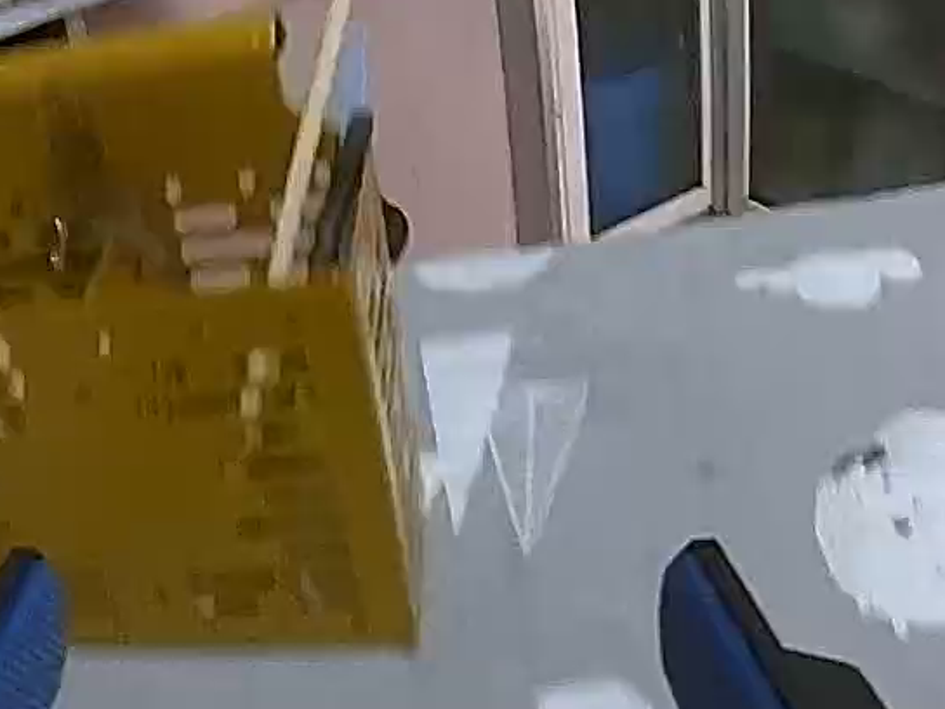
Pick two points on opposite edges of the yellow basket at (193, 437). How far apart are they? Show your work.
Actual size ≈ 17.9 cm
Opposite edges: (68, 44), (151, 645)
Apparent size = √((151 - 68)² + (645 - 44)²) = 607 px
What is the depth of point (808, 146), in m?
1.468
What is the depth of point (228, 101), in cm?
29.7
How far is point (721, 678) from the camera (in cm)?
9.2
